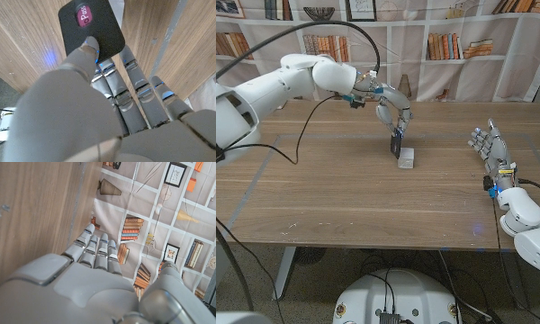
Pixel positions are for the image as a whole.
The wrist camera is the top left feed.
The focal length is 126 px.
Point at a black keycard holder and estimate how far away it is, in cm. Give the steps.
Pixel: (91, 25)
Edge pixels: (63, 39), (115, 17)
Size in pixels = √((115 - 63)² + (39 - 17)²) = 56 px
Actual size ≈ 6.1 cm
Distance = focal length × actual size / size in pixels = 126 × 6.1 / 56 = 13.7 cm
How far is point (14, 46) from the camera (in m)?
0.285
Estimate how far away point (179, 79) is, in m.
0.491
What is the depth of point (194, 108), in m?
0.639
